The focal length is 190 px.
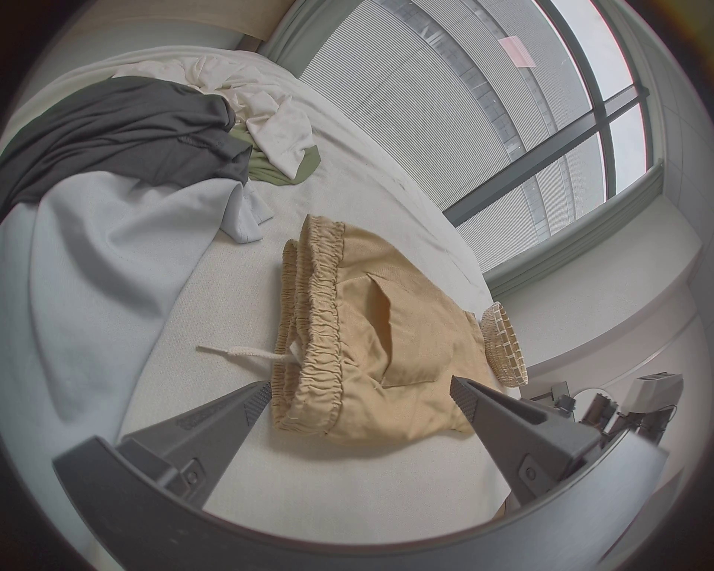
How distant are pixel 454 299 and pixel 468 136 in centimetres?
112.7

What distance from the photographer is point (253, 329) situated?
0.417 feet

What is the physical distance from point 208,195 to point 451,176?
1.43 meters

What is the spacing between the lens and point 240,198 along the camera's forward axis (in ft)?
0.42

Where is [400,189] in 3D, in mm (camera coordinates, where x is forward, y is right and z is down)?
(592, 148, -320)

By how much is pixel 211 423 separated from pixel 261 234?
156mm

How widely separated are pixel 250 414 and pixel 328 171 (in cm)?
36.0

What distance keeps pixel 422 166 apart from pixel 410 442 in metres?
1.34

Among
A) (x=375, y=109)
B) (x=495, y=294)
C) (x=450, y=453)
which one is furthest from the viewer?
(x=495, y=294)

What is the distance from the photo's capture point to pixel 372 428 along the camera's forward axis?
108 mm

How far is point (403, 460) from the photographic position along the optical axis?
0.15 meters

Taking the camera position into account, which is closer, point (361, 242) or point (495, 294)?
point (361, 242)

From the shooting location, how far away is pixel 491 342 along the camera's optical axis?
1.419 feet

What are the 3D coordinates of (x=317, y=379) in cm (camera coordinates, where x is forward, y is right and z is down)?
(9.3, -2.1, 4.9)

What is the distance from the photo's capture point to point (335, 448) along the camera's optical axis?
120 mm

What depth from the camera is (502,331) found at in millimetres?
409

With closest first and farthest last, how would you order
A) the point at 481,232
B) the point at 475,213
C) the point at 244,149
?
the point at 244,149 < the point at 475,213 < the point at 481,232

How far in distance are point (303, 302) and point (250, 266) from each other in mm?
67

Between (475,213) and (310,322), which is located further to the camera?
(475,213)

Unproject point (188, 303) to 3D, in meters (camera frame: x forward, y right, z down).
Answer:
(0.102, -0.112, 0.012)

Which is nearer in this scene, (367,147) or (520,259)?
(367,147)

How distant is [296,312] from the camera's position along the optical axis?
0.12 meters

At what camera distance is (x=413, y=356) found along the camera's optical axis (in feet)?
0.55
